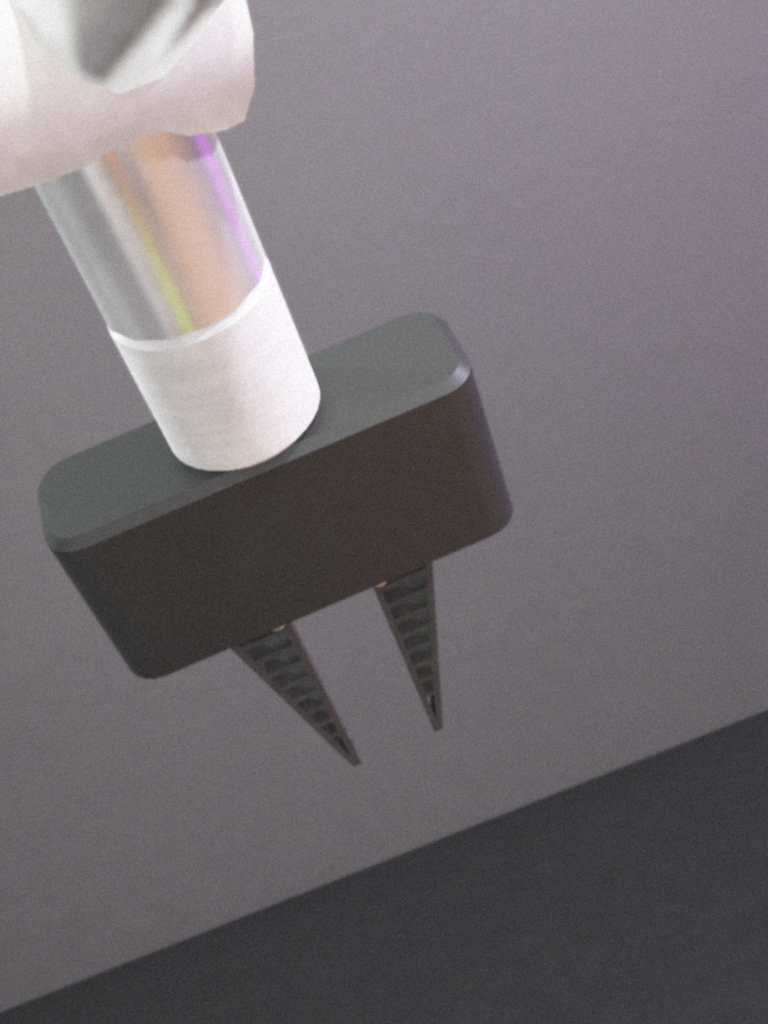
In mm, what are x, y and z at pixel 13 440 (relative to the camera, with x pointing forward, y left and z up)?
(2157, 593, 114)

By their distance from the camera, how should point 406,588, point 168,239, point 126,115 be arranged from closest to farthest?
point 126,115, point 168,239, point 406,588

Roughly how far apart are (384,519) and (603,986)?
5.417 feet

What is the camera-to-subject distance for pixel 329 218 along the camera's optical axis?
2.192 m

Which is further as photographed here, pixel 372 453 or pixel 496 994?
pixel 496 994

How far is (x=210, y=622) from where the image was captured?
0.398 meters

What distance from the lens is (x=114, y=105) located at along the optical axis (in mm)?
285

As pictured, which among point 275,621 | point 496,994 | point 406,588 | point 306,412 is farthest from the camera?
point 496,994

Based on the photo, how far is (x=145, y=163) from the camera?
301 mm

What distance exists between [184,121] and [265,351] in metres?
0.066

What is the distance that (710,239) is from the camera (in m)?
2.326

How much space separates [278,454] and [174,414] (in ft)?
0.104

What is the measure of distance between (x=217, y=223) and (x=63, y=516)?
101 millimetres

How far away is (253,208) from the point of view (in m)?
2.166

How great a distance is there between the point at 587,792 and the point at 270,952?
2.057 feet

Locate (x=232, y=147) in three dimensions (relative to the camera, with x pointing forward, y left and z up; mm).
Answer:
(2143, 241, 580)

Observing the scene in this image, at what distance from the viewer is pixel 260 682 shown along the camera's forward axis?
2309 millimetres

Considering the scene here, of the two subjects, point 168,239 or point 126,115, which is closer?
point 126,115

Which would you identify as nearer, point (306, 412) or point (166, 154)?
point (166, 154)

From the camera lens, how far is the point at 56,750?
2.260m

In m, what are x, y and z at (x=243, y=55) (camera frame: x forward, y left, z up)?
(0.294, 0.031, 0.099)

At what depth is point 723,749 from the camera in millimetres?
2418

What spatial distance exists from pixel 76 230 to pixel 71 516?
9.1 centimetres
